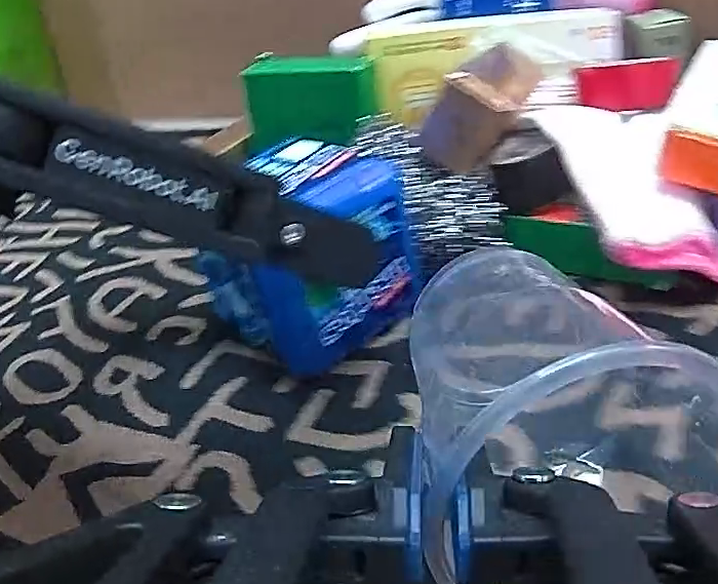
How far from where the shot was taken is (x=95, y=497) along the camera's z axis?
210 millimetres

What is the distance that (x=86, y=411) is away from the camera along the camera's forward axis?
0.808 ft

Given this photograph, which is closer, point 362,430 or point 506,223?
point 362,430

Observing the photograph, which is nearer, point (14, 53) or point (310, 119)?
point (310, 119)

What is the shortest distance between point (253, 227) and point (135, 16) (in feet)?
1.286

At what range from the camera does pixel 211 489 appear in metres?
0.206

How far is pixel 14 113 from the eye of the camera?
13.1cm

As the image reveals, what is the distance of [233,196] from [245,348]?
0.110m

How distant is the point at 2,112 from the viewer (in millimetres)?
129

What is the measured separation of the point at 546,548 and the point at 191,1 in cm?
45.1

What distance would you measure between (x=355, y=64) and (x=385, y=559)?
0.259 meters

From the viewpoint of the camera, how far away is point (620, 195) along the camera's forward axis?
23.3 cm

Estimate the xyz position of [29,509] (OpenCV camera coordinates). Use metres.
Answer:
(-0.100, 0.066, 0.209)

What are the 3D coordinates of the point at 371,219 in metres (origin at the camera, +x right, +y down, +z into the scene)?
(0.004, -0.021, 0.222)

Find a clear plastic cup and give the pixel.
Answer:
(539, 374)

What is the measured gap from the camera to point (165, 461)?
22.0 cm

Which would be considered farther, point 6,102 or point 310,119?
point 310,119

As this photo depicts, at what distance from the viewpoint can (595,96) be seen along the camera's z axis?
0.974ft
